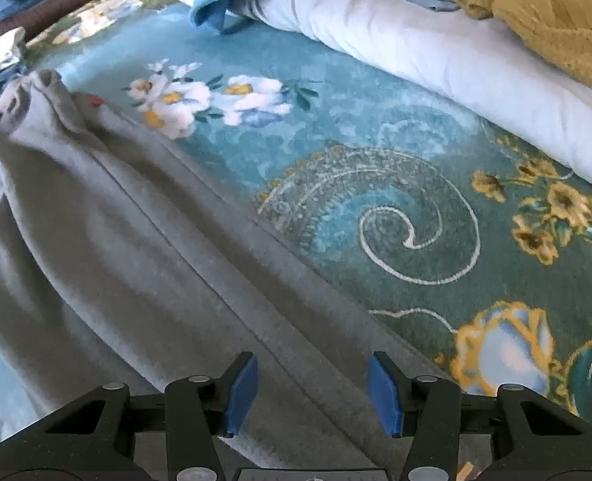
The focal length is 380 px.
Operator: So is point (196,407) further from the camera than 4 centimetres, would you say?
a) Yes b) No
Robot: a)
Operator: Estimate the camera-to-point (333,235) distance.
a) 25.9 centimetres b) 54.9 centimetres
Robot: a)
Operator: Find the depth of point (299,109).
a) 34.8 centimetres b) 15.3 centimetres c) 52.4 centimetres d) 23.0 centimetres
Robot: a)
